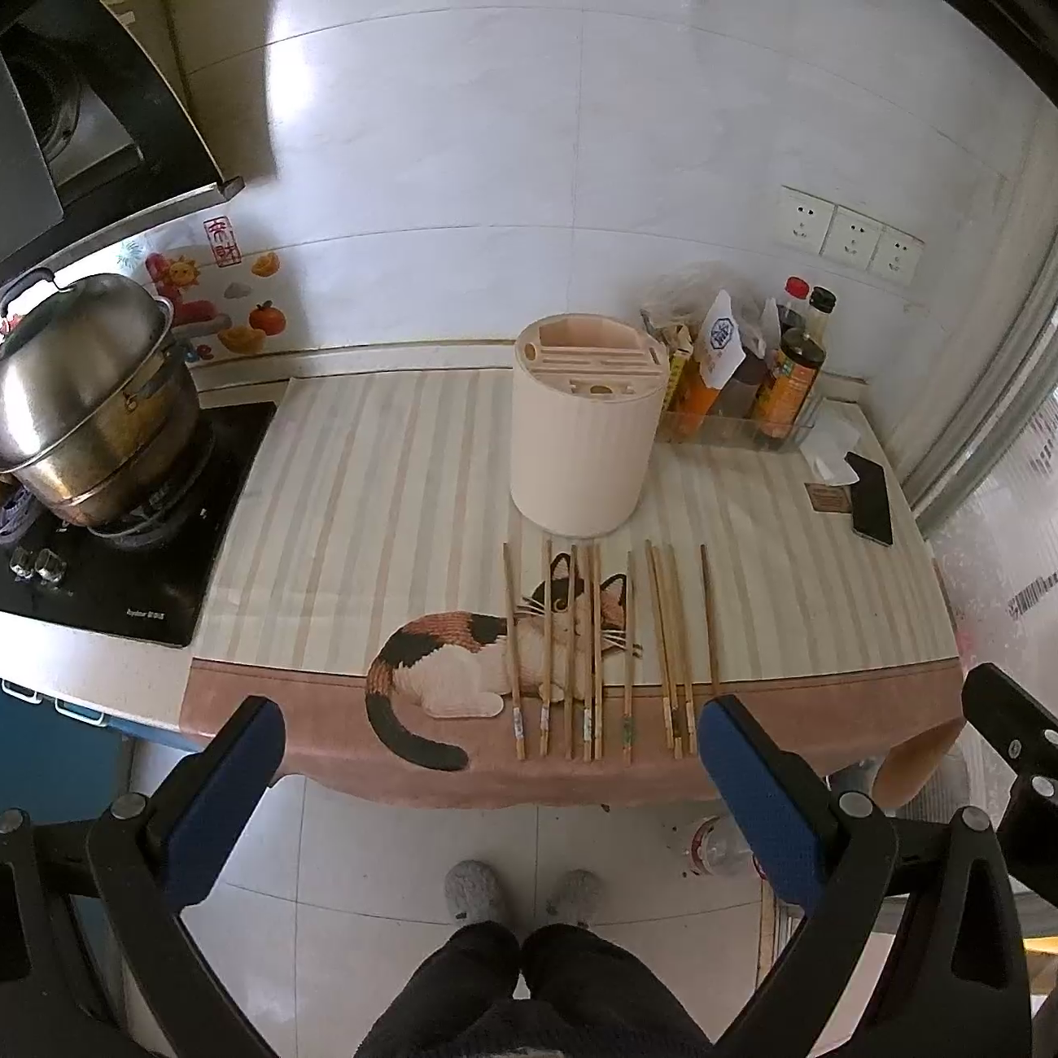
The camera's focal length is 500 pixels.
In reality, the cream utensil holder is 0.14 metres wide.
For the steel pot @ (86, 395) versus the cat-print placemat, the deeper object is the cat-print placemat.
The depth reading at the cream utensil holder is 0.41 metres.
